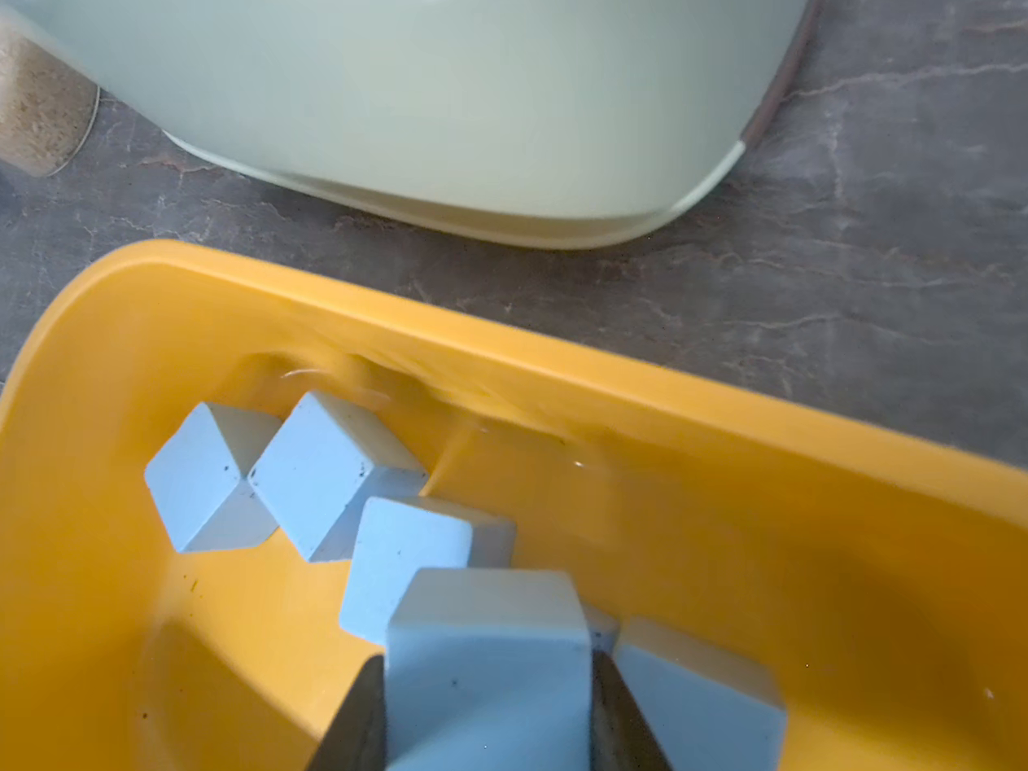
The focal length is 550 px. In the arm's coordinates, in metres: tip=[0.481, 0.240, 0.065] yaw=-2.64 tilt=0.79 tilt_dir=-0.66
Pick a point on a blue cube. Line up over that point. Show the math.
Blue cube: pixel (480, 744)
Going straight down, the gripper lands at: (487, 680)
Offset right in the image ≈ 0.004 m
Offset up in the image ≈ -0.005 m
Image right, in the arm's axes = (cos(yaw), sin(yaw)) = (cos(-2.64), sin(-2.64)) = (-0.877, -0.481)
Image up, in the arm's axes = (-sin(yaw), cos(yaw)) = (0.481, -0.877)
Move = offset right × image right + offset up × image up = 0.004 × (-0.877, -0.481) + (-0.005) × (0.481, -0.877) = (-0.006, 0.002) m
New position = tip + move = (0.481, 0.240) + (-0.006, 0.002) = (0.475, 0.242) m
Distance to move = √((-0.006)² + 0.002²) = 0.006 m
Lined up before the move (within 0.02 m)? 0.006 < 0.02, so yes
